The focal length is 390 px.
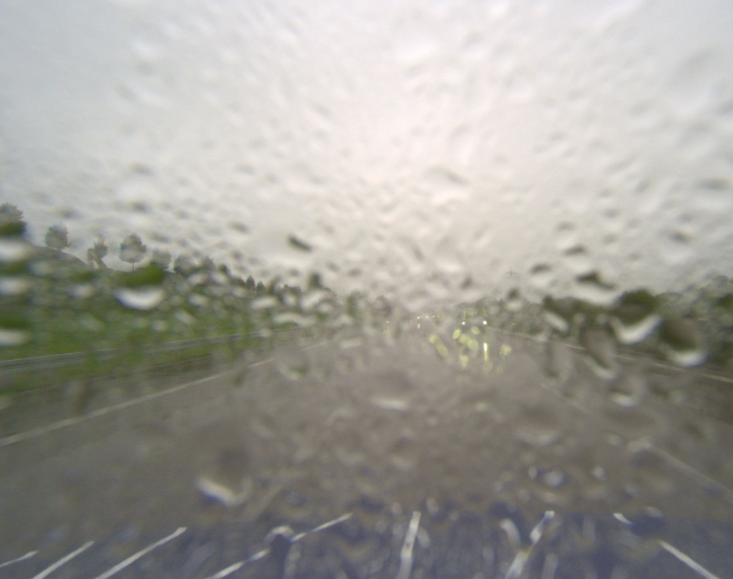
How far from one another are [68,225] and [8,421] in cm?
5127

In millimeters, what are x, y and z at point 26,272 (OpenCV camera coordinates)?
(-29318, -1288, 39223)

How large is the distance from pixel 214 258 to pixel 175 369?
6397 cm

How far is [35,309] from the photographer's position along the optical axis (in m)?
31.7

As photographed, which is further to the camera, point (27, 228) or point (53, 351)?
point (27, 228)

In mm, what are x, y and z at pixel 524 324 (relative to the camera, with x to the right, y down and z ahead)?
(11373, 2485, 26548)

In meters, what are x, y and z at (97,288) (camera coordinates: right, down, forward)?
(-24.93, 0.12, 41.14)

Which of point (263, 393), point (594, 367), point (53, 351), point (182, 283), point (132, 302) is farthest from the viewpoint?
point (182, 283)

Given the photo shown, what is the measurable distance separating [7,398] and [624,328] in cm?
1765

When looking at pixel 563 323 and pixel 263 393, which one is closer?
pixel 263 393

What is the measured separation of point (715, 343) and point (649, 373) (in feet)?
9.52

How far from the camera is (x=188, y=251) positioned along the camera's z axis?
68.7 metres

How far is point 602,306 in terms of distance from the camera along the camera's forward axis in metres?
15.9

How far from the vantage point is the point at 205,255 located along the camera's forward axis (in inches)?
2919

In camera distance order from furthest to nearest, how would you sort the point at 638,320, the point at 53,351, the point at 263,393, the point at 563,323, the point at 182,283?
the point at 182,283, the point at 563,323, the point at 53,351, the point at 638,320, the point at 263,393

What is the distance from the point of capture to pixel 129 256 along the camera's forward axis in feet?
192

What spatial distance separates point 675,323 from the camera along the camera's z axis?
1083 cm

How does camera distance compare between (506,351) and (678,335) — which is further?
(506,351)

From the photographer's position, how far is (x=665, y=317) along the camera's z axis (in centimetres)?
1285

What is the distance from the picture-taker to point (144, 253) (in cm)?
5948

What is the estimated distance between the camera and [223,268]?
77.8 metres

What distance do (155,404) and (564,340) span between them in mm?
17521

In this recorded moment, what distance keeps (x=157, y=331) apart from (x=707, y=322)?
24.0 meters
